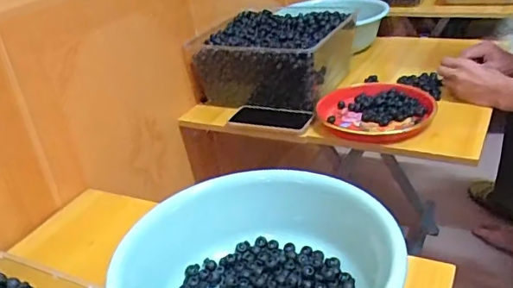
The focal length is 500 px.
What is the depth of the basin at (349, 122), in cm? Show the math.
Edge pixels: (315, 112), (436, 112)
Physical size across the view ≈ 22.9 cm
Size in the image = 436 − 315 = 121 px
Depth = focal length × physical size / size in the image = 500 × 22.9 / 121 = 94.6 cm
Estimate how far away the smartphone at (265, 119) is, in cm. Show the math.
Edge pixels: (232, 115), (310, 123)
Physical size across the view ≈ 15.4 cm
Size in the image = √((310 − 232)² + (123 − 115)²) = 78 px
Depth = focal length × physical size / size in the image = 500 × 15.4 / 78 = 98.7 cm
